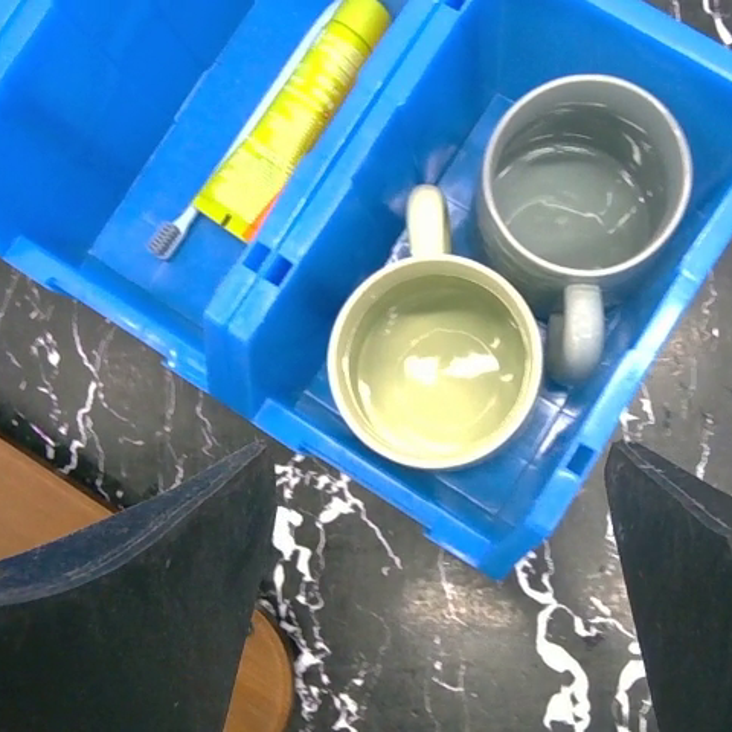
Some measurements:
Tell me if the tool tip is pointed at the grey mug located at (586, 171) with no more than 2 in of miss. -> No
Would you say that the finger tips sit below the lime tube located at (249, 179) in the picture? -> Yes
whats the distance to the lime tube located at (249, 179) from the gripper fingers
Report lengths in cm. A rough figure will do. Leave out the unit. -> 27
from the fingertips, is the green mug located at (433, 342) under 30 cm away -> Yes
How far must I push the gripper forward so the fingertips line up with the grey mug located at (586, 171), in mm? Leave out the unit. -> 232
